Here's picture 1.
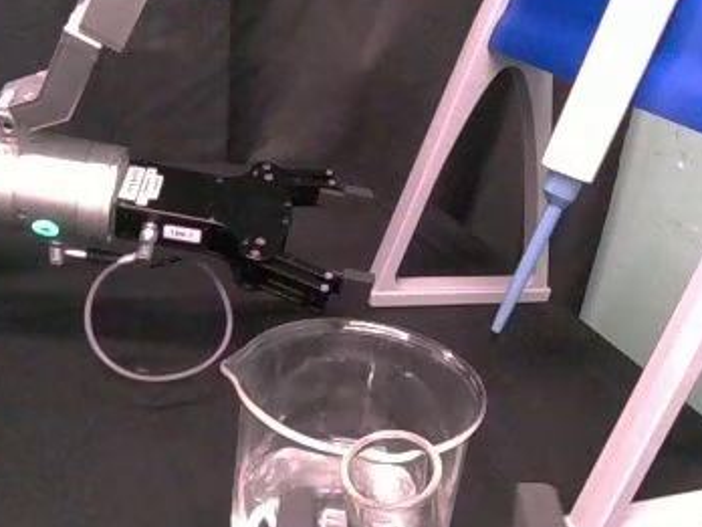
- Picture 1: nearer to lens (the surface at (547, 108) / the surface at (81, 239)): The surface at (81, 239)
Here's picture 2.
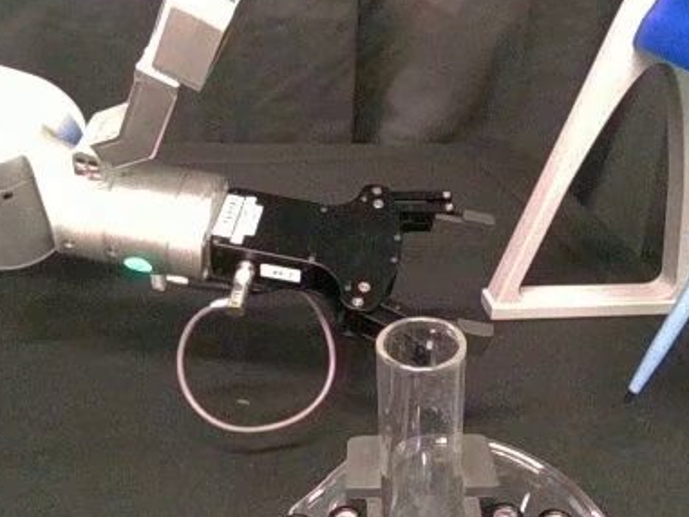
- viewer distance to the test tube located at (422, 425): 136mm
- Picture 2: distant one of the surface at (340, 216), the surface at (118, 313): The surface at (118, 313)
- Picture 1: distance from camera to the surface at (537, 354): 599mm
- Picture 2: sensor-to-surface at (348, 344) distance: 482mm
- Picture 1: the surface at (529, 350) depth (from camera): 601mm
